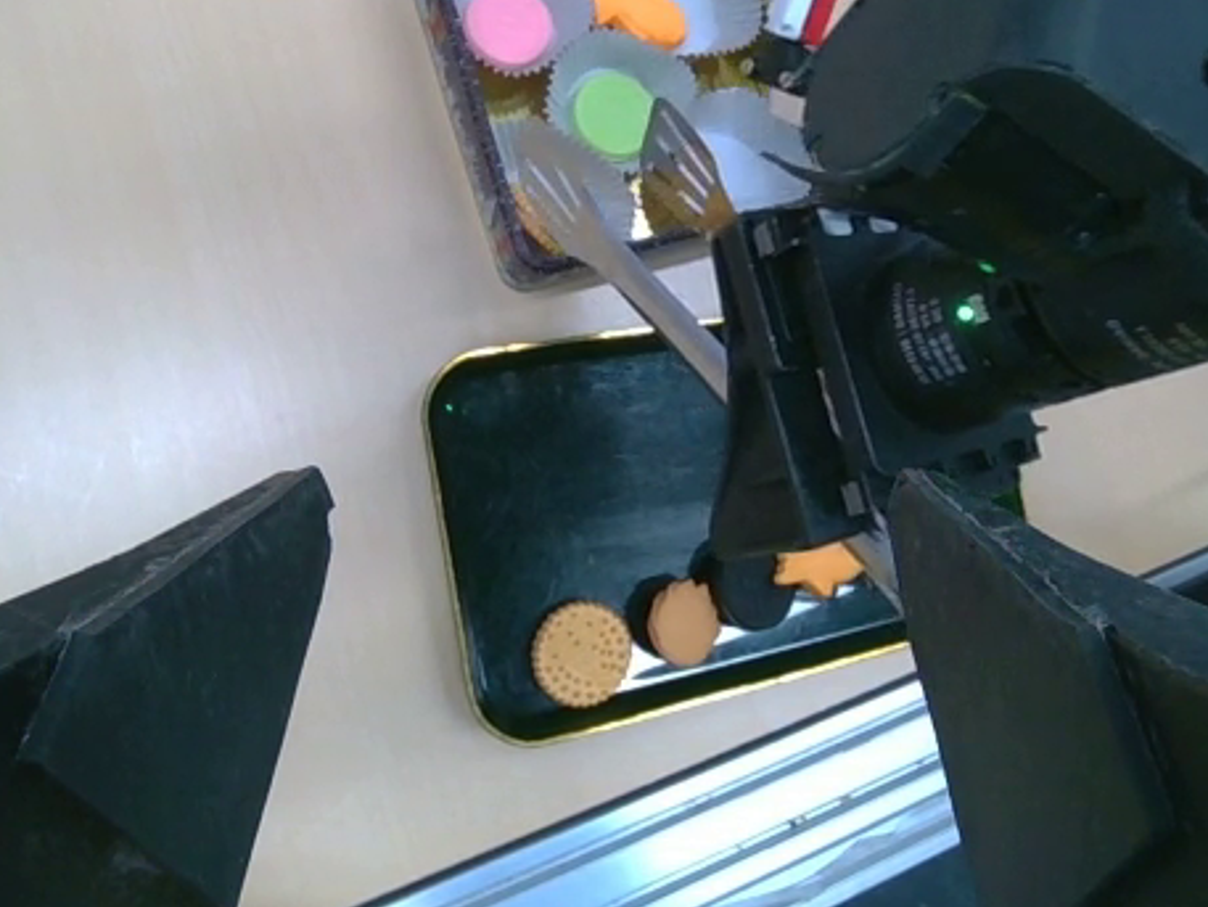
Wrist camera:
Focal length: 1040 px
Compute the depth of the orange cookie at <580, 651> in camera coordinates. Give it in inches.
~19.0 in
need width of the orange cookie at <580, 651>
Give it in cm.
~4.6 cm
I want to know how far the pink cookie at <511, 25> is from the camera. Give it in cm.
~50.8 cm
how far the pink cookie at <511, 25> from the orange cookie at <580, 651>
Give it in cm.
~30.4 cm
